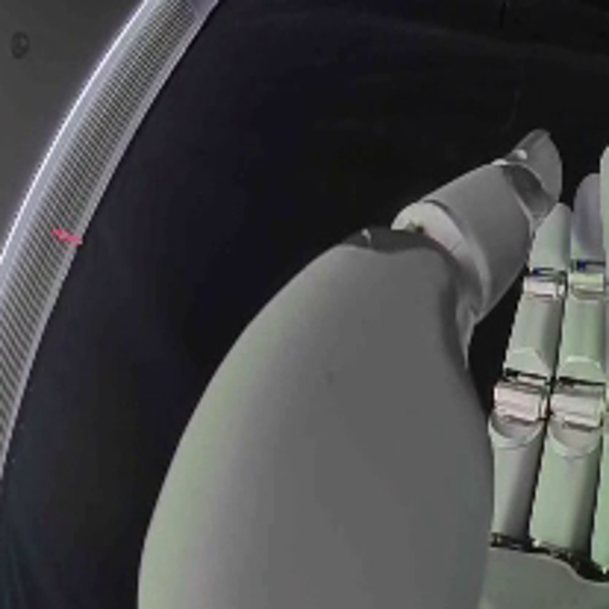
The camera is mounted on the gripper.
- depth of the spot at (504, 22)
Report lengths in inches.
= 29.8
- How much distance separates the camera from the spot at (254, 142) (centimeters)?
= 103.4
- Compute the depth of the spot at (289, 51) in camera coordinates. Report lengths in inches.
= 45.2
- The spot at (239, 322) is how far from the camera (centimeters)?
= 82.3
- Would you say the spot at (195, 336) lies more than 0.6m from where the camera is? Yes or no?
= yes
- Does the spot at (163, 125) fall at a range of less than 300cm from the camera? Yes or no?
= yes
